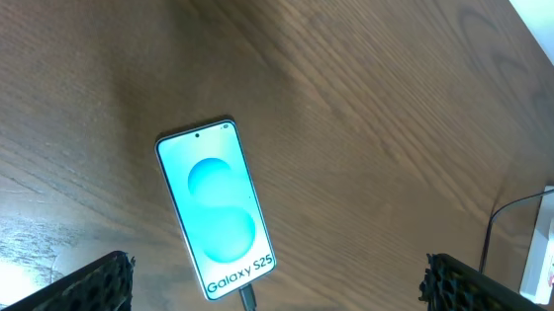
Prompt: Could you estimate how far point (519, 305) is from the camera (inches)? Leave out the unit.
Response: 2.5

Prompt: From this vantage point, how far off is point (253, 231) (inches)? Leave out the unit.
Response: 11.4

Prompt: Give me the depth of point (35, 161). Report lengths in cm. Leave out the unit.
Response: 21.9

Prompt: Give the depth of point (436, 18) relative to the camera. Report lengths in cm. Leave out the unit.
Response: 42.7

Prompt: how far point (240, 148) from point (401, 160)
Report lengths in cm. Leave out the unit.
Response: 21.6

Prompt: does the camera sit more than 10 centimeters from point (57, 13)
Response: Yes

